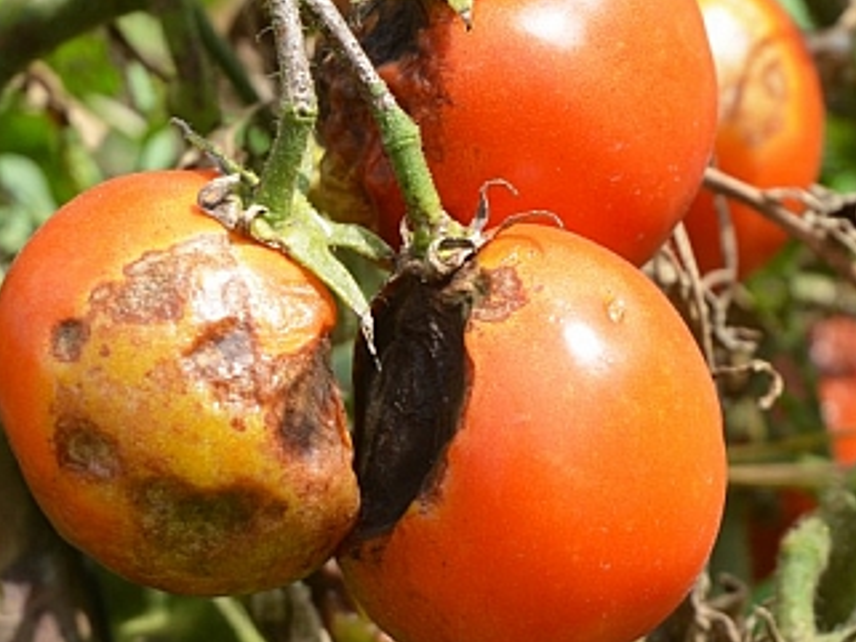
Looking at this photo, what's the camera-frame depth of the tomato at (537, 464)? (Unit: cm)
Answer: 45.3 cm.
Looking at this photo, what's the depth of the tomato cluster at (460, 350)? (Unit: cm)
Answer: 46.5 cm.
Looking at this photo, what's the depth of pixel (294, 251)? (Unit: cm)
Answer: 45.5 cm.
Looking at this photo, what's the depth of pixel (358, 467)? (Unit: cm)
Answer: 47.4 cm.
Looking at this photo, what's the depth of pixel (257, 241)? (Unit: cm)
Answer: 45.5 cm.
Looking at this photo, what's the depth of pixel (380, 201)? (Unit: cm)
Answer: 48.6 cm.
